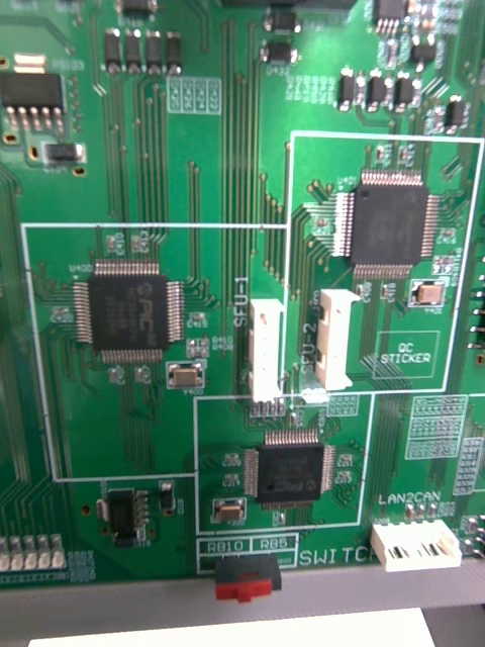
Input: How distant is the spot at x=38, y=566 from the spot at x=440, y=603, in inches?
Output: 3 in
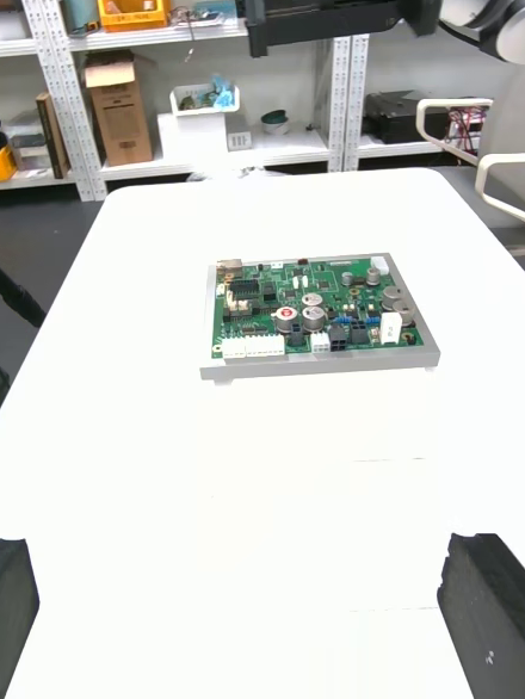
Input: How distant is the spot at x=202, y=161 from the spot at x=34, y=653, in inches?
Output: 93 in
